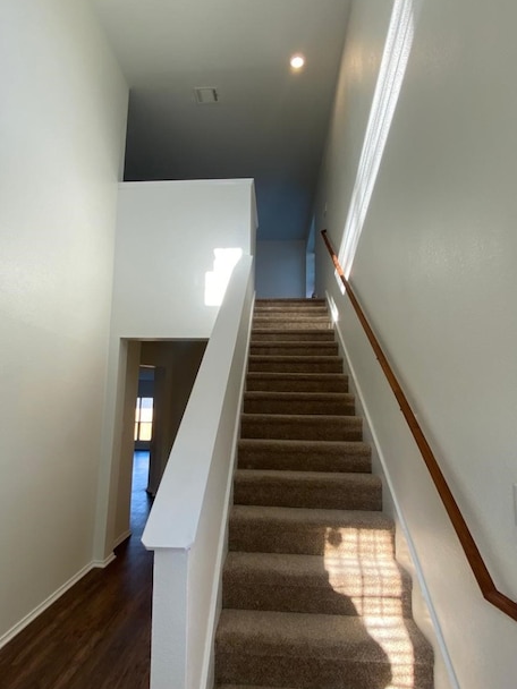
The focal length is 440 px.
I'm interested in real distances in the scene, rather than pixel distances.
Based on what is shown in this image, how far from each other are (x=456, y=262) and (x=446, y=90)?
2.26 ft

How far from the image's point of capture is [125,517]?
437cm

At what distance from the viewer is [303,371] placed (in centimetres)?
387

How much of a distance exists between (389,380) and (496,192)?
3.49 feet

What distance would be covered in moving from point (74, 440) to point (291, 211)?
6.24 metres

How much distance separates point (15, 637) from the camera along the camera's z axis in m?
2.46

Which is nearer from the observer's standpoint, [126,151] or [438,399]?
[438,399]

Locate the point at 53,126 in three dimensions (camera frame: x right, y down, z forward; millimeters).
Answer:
(-1448, -1534, 3083)

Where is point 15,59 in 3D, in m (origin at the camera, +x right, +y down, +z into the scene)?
(-1.46, -1.70, 2.62)

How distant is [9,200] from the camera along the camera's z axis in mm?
2545

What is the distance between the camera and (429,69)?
1.94 meters

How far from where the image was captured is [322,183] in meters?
6.37

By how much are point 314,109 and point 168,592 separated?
559 centimetres

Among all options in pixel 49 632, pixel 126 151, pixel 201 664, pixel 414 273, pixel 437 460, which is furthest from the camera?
pixel 126 151

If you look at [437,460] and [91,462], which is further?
[91,462]

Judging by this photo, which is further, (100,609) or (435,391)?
(100,609)

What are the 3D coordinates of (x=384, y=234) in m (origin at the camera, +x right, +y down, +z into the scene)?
(0.76, -0.66, 2.68)

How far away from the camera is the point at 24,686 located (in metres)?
2.03

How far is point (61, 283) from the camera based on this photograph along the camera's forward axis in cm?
318

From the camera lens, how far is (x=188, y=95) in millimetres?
5013

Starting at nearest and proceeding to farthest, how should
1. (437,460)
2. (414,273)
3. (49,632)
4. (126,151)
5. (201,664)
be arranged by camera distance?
(201,664), (437,460), (414,273), (49,632), (126,151)

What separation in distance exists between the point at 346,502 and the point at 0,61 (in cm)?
317

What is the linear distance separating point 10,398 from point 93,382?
1.19 metres
